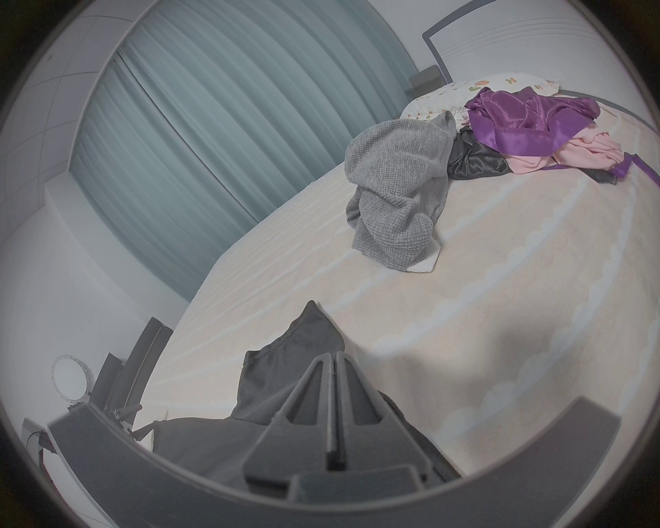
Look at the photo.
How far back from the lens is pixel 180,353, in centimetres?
42.5 centimetres

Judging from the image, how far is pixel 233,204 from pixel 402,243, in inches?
59.5 inches

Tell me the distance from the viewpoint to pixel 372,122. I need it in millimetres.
1059 millimetres

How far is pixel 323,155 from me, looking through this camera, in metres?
1.173 metres

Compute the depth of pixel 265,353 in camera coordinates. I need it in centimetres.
20.8 centimetres

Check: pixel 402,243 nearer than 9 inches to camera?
yes

